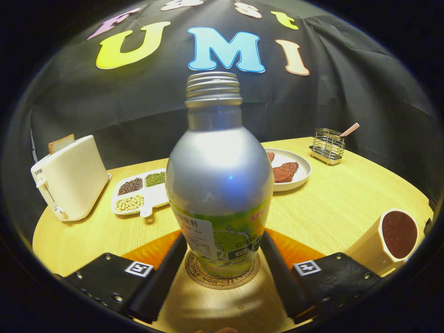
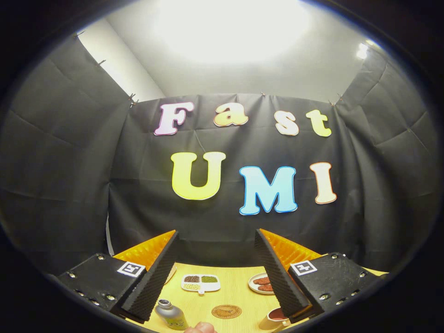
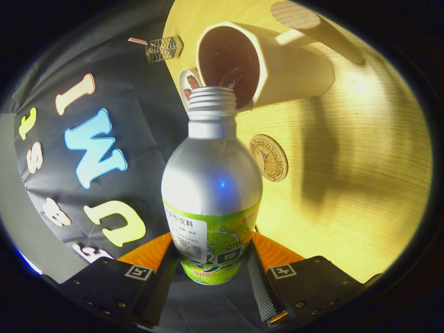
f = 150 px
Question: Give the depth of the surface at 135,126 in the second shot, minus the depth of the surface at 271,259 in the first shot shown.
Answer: 86.3 cm

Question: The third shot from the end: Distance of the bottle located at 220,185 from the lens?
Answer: 6.4 cm

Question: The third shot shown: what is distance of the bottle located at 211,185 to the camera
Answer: 7.2 cm

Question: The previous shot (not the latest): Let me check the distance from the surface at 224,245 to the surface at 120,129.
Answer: 113.9 cm

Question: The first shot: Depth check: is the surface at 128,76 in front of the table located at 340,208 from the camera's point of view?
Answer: no

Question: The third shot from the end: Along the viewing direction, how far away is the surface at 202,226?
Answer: 7.2 cm

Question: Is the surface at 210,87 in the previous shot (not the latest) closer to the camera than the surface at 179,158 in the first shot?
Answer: no

